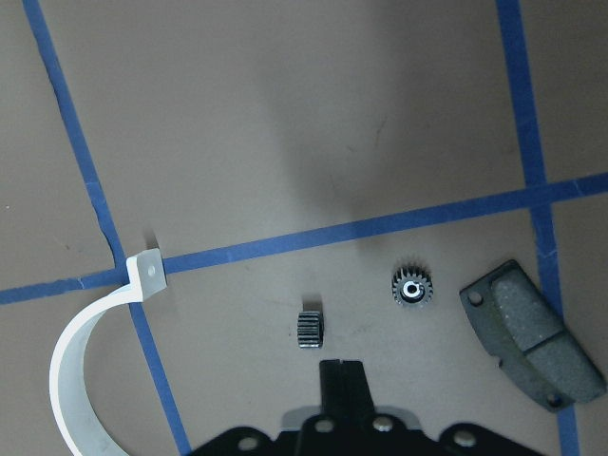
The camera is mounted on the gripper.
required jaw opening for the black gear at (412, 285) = 0.022 m
